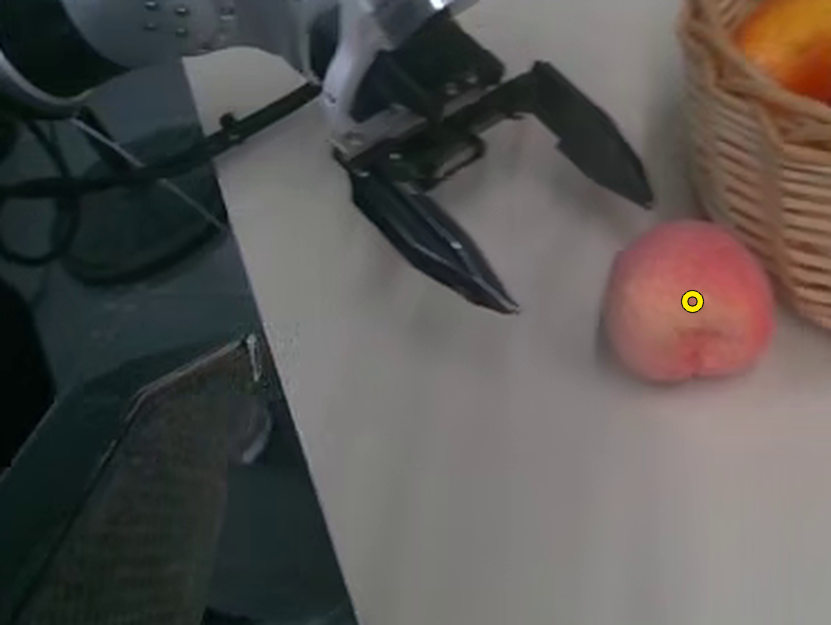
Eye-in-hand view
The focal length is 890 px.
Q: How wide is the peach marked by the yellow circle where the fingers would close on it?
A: 2.3 inches
